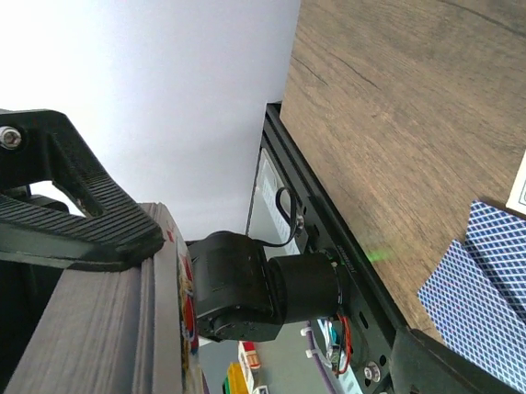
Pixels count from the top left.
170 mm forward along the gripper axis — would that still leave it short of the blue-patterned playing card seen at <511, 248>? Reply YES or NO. NO
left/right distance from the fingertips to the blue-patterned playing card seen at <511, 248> right 0.12 m
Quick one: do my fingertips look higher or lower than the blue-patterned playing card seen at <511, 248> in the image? lower
